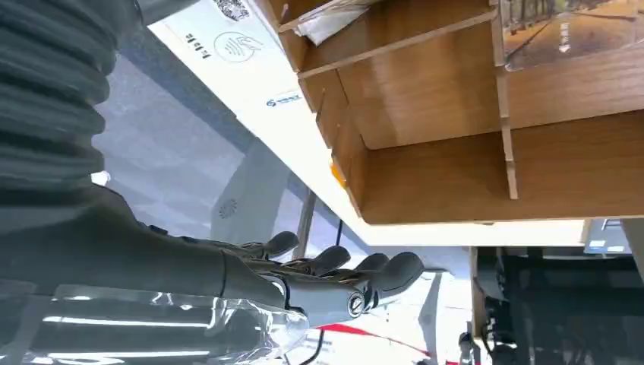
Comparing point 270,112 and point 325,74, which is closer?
point 325,74

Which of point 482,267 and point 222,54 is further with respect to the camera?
point 482,267

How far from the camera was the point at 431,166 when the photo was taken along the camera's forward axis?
219mm

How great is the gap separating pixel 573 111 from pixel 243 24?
213 mm

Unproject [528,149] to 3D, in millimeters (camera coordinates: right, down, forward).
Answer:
(122, -21, 194)

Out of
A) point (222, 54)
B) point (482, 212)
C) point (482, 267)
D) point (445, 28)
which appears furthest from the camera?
point (482, 267)

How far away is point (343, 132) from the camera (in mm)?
218

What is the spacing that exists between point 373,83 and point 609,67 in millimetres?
122

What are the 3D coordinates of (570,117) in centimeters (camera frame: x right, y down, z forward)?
(14.3, -3.9, 18.8)

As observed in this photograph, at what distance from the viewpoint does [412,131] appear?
226 mm

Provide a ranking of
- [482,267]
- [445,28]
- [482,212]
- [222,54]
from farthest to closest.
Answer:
[482,267] → [222,54] → [482,212] → [445,28]

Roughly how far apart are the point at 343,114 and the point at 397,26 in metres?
0.074

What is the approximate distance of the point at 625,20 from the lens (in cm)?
15.2

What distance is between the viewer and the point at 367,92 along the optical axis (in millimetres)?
216

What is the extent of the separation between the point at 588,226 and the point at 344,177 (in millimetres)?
410

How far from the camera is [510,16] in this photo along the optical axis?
165mm

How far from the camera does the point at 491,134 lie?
20.9cm

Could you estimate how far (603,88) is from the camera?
0.568ft

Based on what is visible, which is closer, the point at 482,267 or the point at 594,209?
the point at 594,209

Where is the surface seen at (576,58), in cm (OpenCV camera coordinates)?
(13.1, -6.5, 16.8)

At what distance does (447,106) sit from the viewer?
0.675 ft

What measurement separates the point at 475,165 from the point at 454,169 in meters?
0.012

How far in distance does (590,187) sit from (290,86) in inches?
8.44
